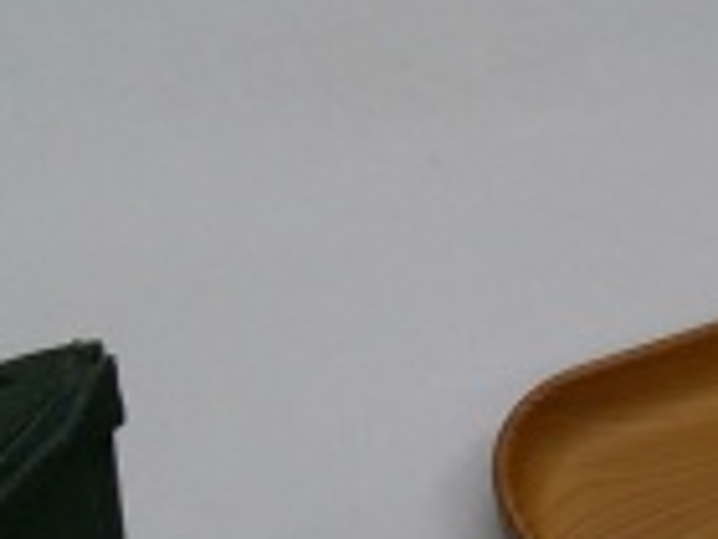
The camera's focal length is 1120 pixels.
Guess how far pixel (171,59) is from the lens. Around 38.1cm.
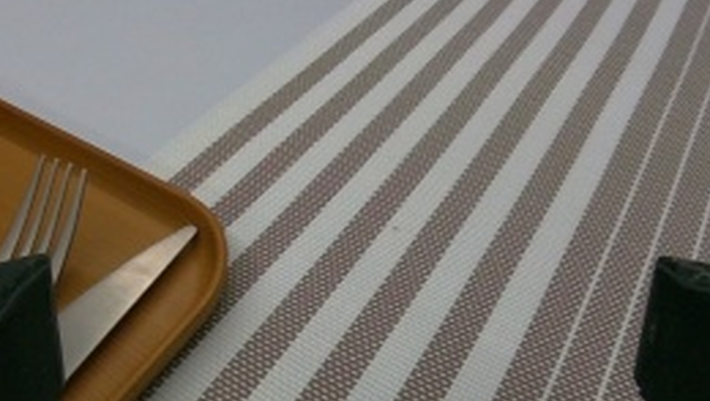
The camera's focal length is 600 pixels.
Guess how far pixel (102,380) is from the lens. Around 15.5cm.
